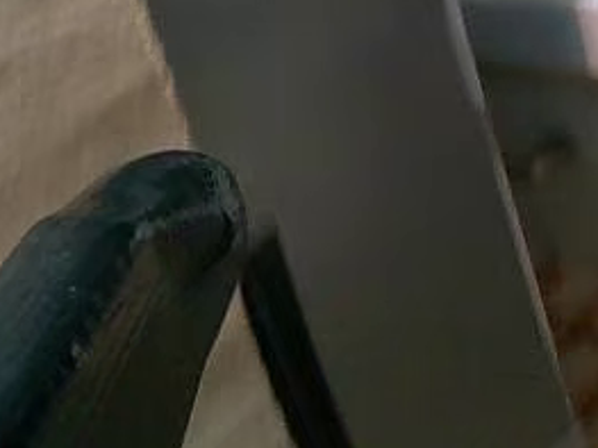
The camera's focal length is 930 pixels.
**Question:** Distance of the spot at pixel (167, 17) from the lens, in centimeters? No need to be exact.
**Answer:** Somewhere near 21 centimeters.

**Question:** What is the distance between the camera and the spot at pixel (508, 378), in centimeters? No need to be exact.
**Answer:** 29 centimeters from the camera.

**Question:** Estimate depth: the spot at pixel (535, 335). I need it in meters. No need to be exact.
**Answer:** Maybe 0.30 meters.

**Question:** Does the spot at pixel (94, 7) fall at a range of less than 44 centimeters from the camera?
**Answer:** yes

